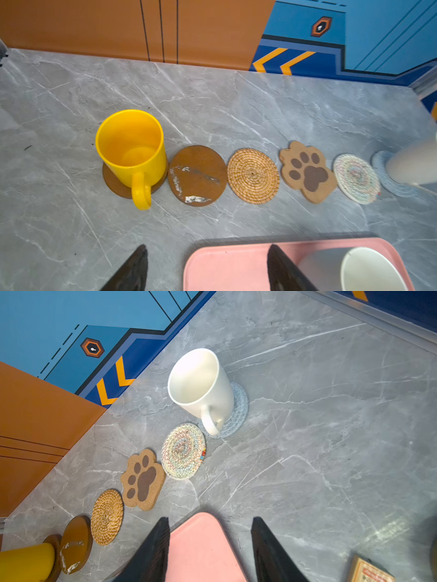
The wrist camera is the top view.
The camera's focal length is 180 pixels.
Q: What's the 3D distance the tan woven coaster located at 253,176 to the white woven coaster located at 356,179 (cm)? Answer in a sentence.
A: The actual distance between the tan woven coaster located at 253,176 and the white woven coaster located at 356,179 is close to 23.2 centimeters.
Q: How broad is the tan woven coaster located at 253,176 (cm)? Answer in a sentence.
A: Measured across, the tan woven coaster located at 253,176 comes to 10.7 centimeters.
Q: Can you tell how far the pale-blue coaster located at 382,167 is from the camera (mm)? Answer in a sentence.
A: Measured from the camera, the pale-blue coaster located at 382,167 is 401 millimeters away.
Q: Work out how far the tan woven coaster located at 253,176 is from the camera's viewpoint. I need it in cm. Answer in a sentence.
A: The range from the camera to the tan woven coaster located at 253,176 is 34.4 centimeters.
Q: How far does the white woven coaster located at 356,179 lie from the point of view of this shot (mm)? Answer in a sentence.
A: The range from the camera to the white woven coaster located at 356,179 is 377 millimeters.
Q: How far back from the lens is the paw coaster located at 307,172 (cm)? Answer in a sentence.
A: The paw coaster located at 307,172 appears at a camera distance of 36.5 centimeters.
